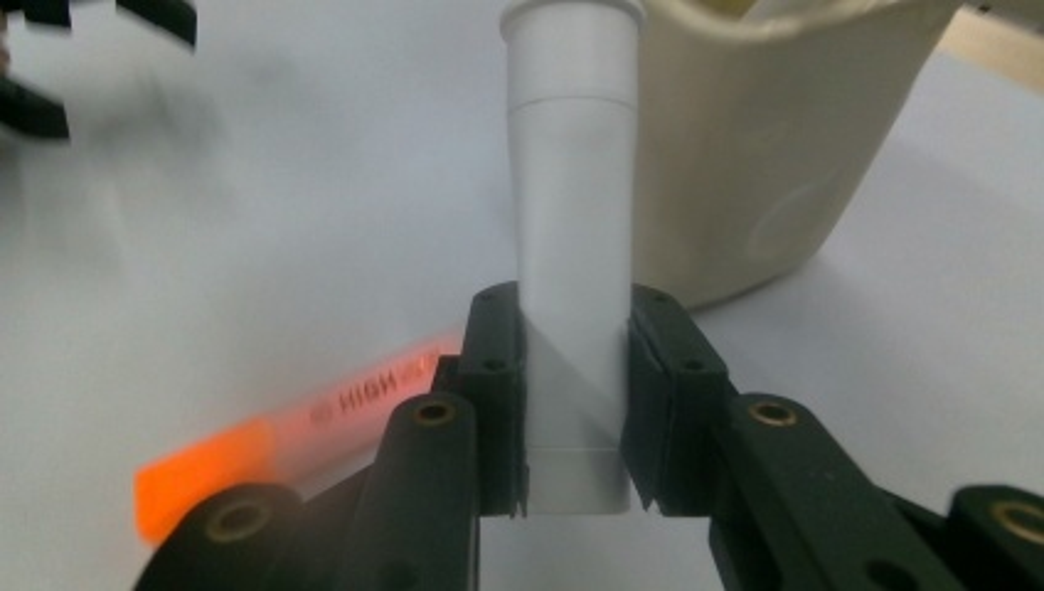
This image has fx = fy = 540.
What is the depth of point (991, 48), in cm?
33.1
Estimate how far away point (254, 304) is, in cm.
21.6
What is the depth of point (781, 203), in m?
0.157
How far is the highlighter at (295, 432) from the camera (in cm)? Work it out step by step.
Actual span ≈ 2.2 cm
Edges: (285, 409), (314, 474)
Span in the image = √((314 - 285)² + (474 - 409)²) = 71 px
Depth = focal length × actual span / span in the image = 540 × 2.2 / 71 = 16.7 cm
